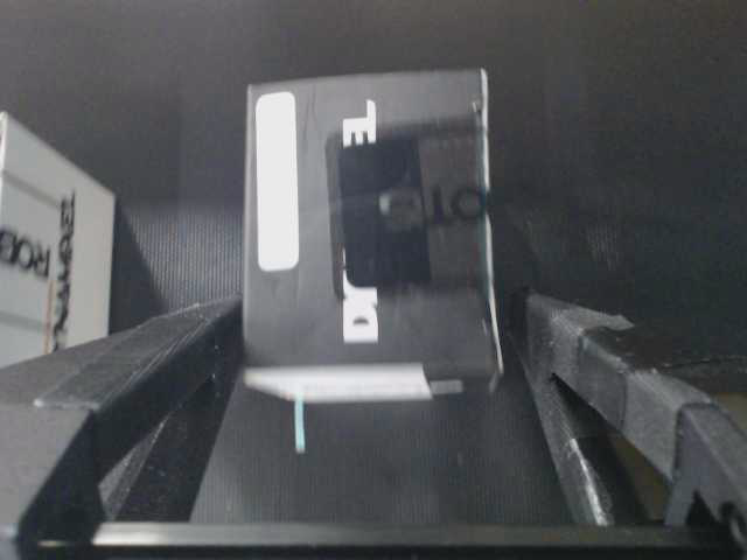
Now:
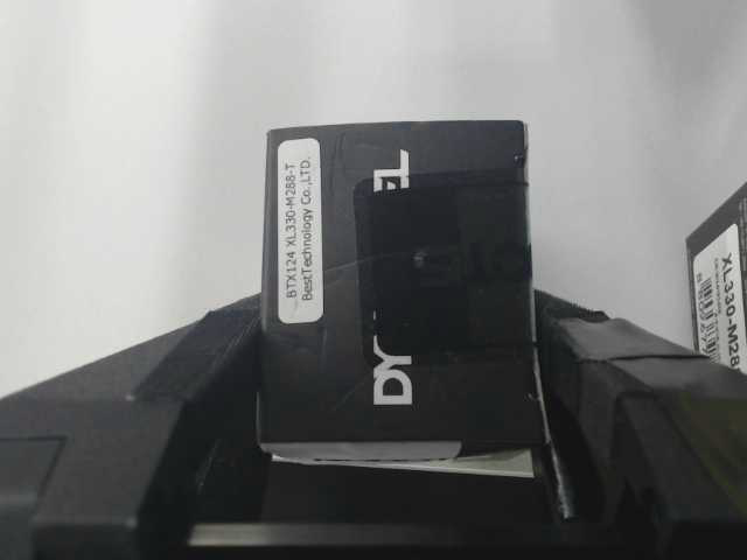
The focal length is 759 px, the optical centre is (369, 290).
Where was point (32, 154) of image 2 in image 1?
out of view
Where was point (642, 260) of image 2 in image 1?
out of view
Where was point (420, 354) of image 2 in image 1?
moved
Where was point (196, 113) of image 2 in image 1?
out of view
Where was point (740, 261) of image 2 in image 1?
out of view
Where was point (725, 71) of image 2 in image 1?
out of view
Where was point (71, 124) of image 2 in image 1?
out of view
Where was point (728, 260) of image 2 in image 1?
out of view
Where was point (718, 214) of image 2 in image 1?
out of view
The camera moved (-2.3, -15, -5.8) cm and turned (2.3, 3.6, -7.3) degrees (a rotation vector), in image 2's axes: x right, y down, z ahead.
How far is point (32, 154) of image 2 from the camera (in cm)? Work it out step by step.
Same point in image 1: out of view, so can't triangulate
Depth by eye ≈ 20.0 cm
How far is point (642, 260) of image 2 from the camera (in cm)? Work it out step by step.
Same point in image 1: out of view, so can't triangulate
Depth by eye ≈ 18.6 cm
